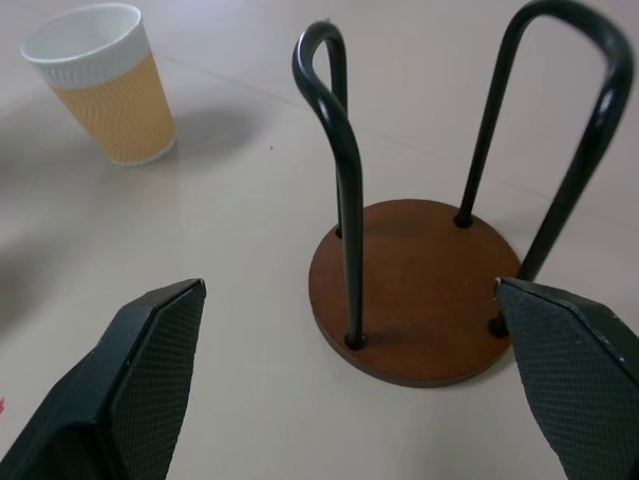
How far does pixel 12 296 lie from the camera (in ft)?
0.77

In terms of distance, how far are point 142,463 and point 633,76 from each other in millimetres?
136

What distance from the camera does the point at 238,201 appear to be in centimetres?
26.8

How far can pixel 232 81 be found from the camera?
0.35 meters

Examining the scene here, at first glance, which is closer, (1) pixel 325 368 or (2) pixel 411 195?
(1) pixel 325 368

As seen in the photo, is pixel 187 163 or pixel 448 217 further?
pixel 187 163

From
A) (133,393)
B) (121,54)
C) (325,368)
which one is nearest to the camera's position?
(133,393)

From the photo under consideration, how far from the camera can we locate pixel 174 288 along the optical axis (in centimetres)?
9.2

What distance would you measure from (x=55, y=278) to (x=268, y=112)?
188 mm

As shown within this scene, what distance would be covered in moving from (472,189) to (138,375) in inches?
7.36

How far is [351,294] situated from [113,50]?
7.97 inches

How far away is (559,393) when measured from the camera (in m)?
0.08

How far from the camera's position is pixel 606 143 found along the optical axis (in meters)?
0.11

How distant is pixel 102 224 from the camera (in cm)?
26.6

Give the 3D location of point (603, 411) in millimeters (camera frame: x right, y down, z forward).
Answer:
(45, 27, 67)

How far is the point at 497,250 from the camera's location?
0.22m

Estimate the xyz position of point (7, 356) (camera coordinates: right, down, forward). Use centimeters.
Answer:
(-16.4, 6.1, 21.2)

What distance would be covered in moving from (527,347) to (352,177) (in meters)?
0.06

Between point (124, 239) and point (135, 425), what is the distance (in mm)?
218

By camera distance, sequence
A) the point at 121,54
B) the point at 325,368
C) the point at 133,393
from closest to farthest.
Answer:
1. the point at 133,393
2. the point at 325,368
3. the point at 121,54

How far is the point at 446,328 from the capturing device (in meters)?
0.19

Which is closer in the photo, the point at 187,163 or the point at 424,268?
the point at 424,268

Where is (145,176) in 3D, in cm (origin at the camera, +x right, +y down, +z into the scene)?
(-12.4, -4.5, 29.3)
